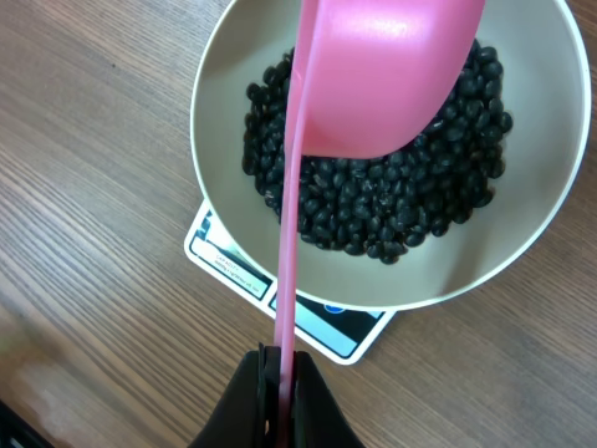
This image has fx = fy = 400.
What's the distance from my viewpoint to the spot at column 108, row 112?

12 in

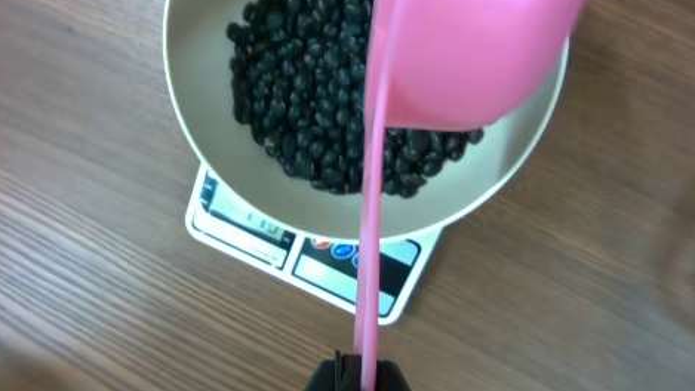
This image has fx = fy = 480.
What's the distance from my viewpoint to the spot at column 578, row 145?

11 in

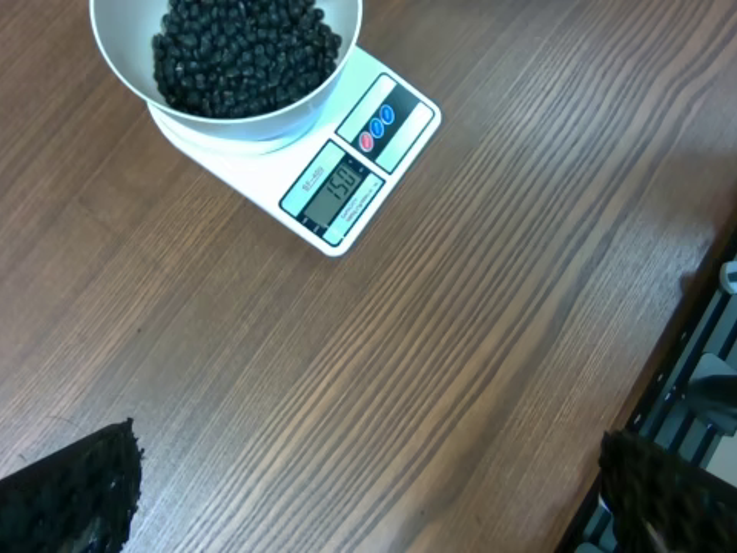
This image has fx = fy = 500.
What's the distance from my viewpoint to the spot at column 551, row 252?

16 in

